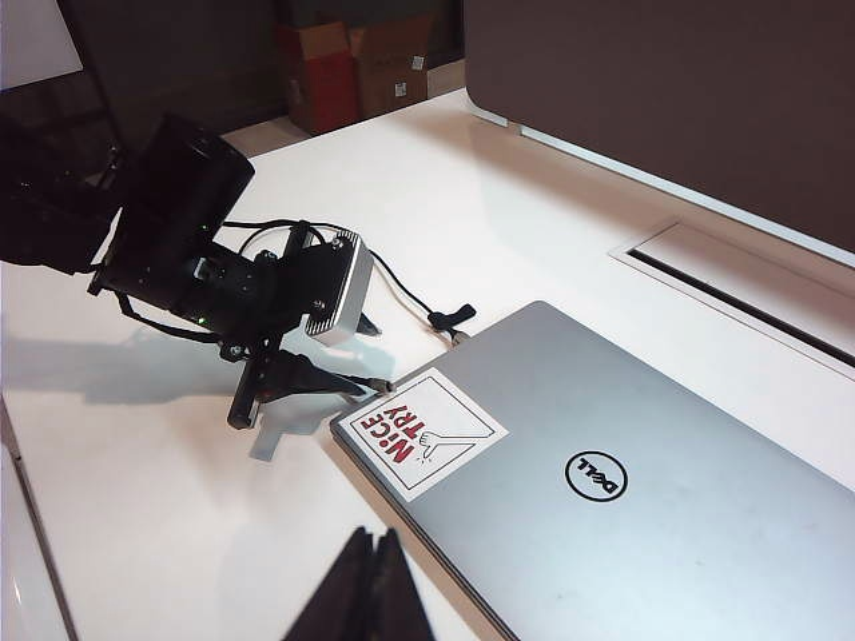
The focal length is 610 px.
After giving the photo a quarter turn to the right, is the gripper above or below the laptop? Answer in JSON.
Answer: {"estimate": "above"}
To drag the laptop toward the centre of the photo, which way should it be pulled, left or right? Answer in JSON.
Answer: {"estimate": "left"}
